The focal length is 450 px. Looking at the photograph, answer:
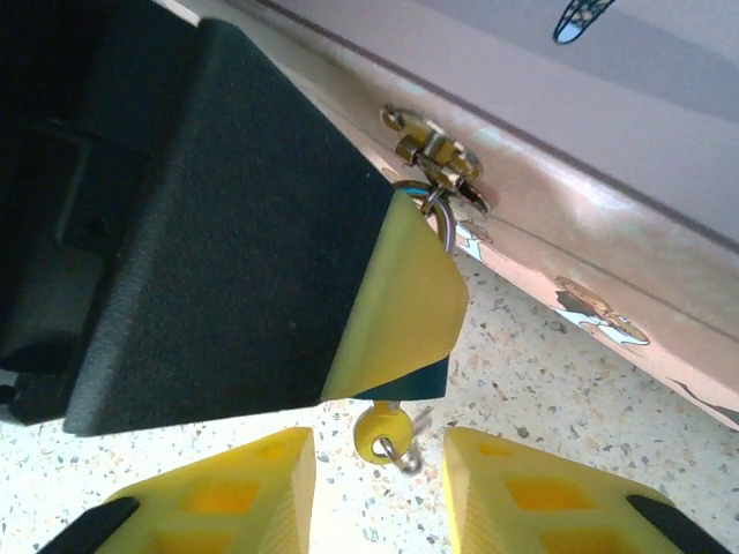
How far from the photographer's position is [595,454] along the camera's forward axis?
0.462ft

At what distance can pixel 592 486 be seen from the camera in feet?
0.215

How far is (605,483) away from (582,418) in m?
0.086

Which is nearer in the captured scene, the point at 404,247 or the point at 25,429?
the point at 404,247

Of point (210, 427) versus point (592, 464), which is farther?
point (210, 427)

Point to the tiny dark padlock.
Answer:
(424,376)

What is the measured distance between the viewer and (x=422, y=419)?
157 mm

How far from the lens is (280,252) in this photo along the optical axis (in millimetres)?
61

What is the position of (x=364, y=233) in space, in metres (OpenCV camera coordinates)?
(-0.001, -0.007, 0.068)

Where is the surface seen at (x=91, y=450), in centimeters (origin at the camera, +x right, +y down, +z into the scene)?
(-11.9, 7.2, 19.1)

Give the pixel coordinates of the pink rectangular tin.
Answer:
(601, 173)

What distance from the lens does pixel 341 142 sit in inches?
2.53

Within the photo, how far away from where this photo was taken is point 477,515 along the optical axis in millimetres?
66

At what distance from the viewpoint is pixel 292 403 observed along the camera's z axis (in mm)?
69

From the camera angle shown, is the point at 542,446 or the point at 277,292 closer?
the point at 277,292

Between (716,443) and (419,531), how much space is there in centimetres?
9.5

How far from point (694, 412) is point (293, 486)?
12.7 cm

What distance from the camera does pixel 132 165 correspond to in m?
0.056

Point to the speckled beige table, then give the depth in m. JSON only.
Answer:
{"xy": [520, 381], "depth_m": 0.151}

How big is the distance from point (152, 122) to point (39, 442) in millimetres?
207

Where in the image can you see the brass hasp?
[437, 154]
